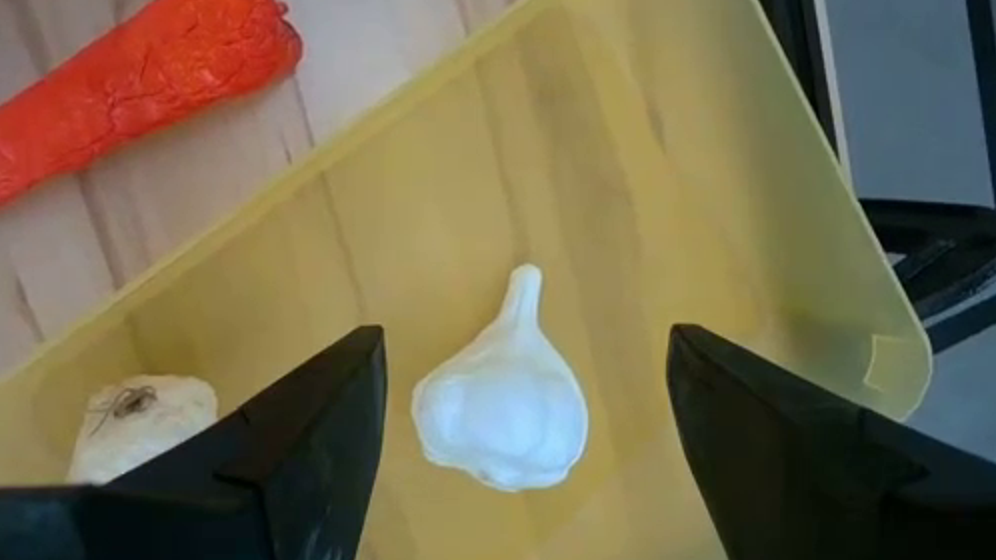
lateral correction for the carrot at pixel 59,103 = 0.116 m left
tool tip to the white garlic at pixel 503,407 along axis = 0.066 m
remaining end effector advance to the carrot at pixel 59,103 = 0.076 m
